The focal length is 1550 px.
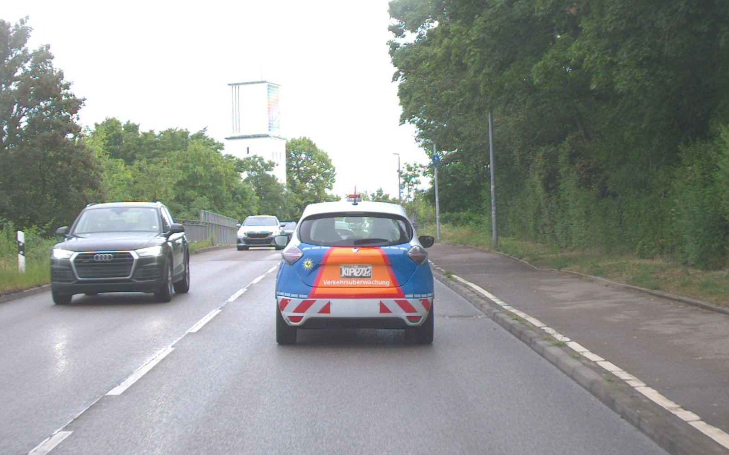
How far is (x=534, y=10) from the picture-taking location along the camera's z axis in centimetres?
3398

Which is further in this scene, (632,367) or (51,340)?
(51,340)

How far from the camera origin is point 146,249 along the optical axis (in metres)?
25.0

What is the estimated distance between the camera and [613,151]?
41561mm

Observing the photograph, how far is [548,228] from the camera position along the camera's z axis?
50839 mm

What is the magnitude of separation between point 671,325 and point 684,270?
9402 millimetres

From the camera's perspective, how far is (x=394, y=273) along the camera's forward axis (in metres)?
15.8

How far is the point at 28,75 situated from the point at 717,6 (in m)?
20.9

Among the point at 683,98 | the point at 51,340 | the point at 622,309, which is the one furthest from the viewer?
the point at 683,98

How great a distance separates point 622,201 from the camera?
36.2 meters

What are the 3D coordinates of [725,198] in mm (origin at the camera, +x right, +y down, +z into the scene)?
(6202, -491, 26641)

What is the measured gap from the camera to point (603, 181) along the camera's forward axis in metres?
39.8

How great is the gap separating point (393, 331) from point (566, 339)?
5.88 ft

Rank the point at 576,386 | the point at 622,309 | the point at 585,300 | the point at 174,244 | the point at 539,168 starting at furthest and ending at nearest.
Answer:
the point at 539,168 → the point at 174,244 → the point at 585,300 → the point at 622,309 → the point at 576,386

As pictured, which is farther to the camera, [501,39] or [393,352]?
[501,39]

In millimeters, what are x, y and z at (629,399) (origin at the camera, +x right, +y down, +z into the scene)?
(1921, 1244, 11262)

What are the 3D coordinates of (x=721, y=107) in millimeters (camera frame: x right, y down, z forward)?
(7132, -2375, 30950)

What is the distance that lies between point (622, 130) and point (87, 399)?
28.0 meters

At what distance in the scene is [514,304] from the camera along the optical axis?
2205 centimetres

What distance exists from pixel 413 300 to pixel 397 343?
3.67 ft

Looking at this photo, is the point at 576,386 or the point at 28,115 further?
the point at 28,115

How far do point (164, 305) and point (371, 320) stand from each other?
8587 mm

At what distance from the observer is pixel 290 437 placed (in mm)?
10078
